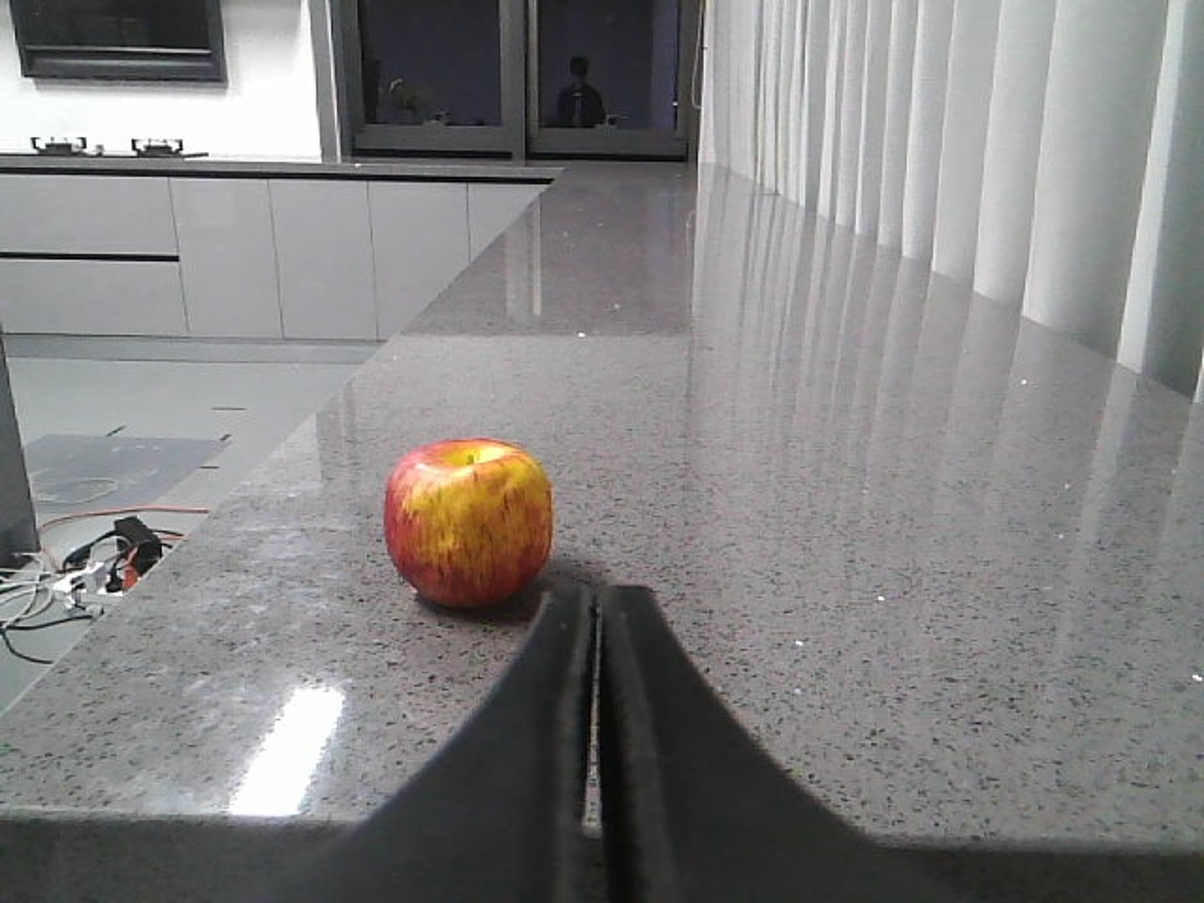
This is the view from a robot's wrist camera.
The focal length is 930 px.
Prompt: Exceeds 30mm in width: the apple? (yes/no)
Response: Yes

Prompt: Distance of the apple from the lens? No need to be exact.
Response: 376mm

